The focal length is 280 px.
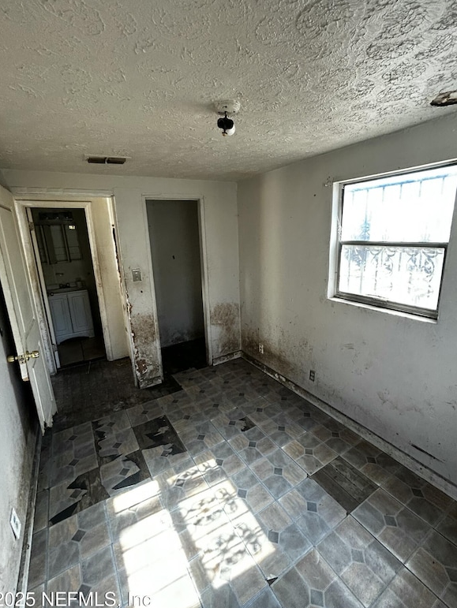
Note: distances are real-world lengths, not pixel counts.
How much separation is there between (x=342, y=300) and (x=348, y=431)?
45.0 inches

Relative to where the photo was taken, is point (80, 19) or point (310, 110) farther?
point (310, 110)

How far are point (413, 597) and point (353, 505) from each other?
47 centimetres

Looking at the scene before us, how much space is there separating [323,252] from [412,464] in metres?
1.75

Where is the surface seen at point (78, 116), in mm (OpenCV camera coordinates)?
(-740, -930, 1337)

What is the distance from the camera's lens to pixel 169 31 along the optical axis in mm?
775

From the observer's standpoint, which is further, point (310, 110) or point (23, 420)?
point (23, 420)

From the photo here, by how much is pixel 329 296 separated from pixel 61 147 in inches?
93.0

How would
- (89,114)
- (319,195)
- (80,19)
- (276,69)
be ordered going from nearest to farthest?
(80,19) < (276,69) < (89,114) < (319,195)

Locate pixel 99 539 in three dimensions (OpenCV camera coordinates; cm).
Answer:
(-77, 141, 172)

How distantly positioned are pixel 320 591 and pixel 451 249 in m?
1.99

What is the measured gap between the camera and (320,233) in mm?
2463

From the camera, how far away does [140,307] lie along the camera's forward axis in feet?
10.4

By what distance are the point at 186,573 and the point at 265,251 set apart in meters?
2.69

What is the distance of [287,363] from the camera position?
3133 millimetres

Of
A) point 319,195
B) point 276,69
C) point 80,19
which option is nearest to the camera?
point 80,19

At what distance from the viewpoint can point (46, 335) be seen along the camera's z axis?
358cm

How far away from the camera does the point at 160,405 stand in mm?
2956

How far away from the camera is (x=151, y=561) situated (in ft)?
5.23

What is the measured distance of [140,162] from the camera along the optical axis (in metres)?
2.29

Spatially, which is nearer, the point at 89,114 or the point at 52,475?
the point at 89,114

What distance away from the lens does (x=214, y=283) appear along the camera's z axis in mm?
3573

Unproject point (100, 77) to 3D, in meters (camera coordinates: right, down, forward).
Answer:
(-0.47, -0.84, 1.00)
